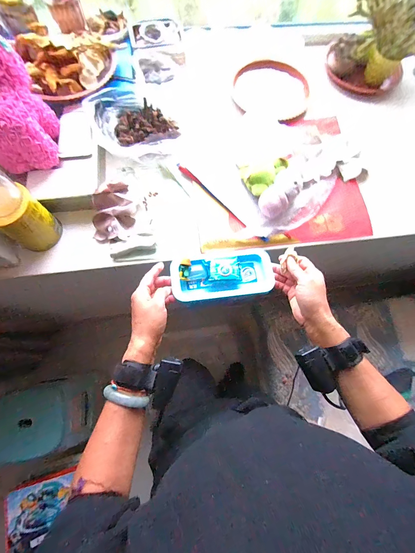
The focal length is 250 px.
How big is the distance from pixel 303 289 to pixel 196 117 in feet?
1.91

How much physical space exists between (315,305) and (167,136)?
573 millimetres

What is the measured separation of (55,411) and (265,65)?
1430 mm

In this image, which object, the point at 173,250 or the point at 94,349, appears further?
the point at 94,349

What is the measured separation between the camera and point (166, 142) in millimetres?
653

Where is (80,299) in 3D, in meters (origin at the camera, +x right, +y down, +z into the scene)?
(-0.552, 0.101, 1.084)

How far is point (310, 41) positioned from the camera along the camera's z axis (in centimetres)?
77.1

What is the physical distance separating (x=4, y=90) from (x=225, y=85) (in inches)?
22.15

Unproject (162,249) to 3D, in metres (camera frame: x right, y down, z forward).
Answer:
(-0.110, -0.066, 0.612)

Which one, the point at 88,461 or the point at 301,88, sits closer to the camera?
the point at 88,461

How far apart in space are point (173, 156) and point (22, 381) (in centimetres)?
95.3

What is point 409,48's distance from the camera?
2.237ft

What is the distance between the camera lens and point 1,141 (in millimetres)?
499

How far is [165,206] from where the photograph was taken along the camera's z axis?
2.117 ft

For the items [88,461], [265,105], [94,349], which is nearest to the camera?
[88,461]

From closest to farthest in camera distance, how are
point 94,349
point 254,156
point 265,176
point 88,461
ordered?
point 88,461, point 265,176, point 254,156, point 94,349

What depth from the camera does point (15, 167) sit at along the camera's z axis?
0.56 meters

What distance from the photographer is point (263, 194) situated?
588mm

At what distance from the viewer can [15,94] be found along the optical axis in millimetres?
491

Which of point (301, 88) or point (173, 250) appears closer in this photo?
point (173, 250)

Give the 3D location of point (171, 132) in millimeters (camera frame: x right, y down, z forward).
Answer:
(-97, -385, 670)

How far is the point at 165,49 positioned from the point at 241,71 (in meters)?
0.23

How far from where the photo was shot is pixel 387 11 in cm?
69.3
